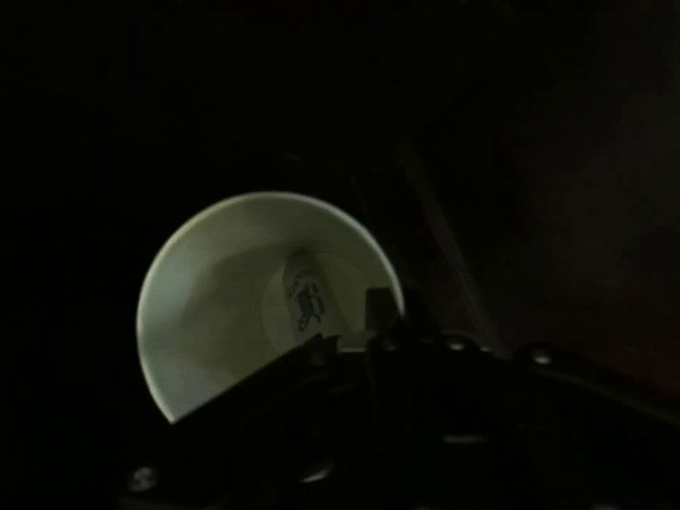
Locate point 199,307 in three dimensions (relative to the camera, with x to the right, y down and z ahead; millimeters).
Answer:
(-52, 19, 188)

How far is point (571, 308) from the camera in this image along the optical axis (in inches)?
9.30

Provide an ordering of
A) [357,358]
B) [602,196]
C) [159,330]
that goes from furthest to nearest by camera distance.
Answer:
[602,196]
[159,330]
[357,358]

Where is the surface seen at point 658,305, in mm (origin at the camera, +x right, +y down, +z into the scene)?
(128, 21, 219)

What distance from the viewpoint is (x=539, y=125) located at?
243mm

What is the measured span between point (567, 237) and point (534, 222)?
15 mm

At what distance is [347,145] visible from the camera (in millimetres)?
262

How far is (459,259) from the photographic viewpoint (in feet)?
0.853

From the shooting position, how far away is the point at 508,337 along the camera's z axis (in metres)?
0.251

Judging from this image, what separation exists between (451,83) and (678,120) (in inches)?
3.70

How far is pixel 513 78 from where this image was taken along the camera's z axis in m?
0.249

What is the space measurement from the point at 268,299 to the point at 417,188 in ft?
0.334

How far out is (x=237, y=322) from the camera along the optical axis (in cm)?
20.8

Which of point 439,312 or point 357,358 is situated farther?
point 439,312

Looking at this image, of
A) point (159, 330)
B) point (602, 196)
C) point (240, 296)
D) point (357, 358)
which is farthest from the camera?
point (602, 196)

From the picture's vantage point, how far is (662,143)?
21.9cm

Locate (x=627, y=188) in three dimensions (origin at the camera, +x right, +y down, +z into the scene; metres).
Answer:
(0.119, -0.028, 0.225)

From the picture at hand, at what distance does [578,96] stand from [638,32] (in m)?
0.031

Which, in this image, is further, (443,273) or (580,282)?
(443,273)

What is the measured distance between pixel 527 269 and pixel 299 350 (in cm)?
15.8

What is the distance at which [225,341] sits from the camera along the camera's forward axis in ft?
0.657

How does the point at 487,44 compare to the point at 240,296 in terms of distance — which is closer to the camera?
the point at 240,296

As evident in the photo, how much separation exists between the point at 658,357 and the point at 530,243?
0.221ft
